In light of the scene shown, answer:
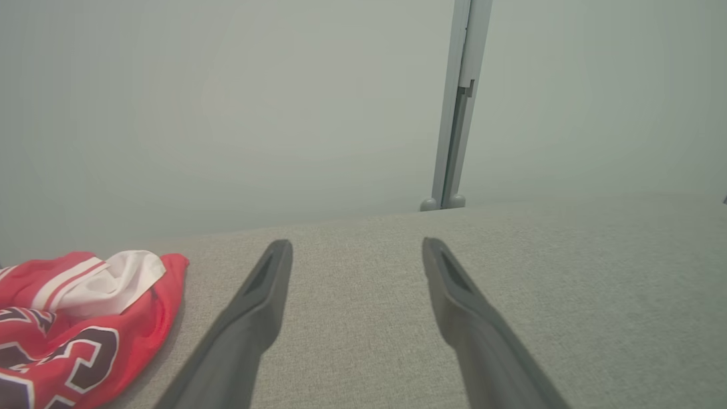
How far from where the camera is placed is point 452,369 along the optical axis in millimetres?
238

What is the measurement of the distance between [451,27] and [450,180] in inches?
12.63

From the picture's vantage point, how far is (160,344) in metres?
0.24

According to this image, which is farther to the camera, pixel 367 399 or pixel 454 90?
pixel 454 90

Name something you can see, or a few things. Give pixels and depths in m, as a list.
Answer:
- garment (35, 331): 0.203 m

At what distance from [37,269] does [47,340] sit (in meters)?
0.07

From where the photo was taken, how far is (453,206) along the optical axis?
0.82m

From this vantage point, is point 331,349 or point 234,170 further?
point 234,170

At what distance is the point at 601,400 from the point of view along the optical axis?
8.48 inches

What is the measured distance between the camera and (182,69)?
0.56 metres

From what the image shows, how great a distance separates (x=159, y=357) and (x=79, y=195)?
0.54 m

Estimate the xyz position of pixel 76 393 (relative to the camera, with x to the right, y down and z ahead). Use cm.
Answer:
(-17.1, 11.2, 18.0)

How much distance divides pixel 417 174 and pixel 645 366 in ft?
1.83

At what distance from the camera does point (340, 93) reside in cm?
63.6

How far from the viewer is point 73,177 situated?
593 mm

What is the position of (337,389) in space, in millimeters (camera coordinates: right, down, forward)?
(-19, 132, 225)

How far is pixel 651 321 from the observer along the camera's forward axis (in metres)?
0.28

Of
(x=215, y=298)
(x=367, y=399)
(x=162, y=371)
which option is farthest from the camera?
(x=215, y=298)
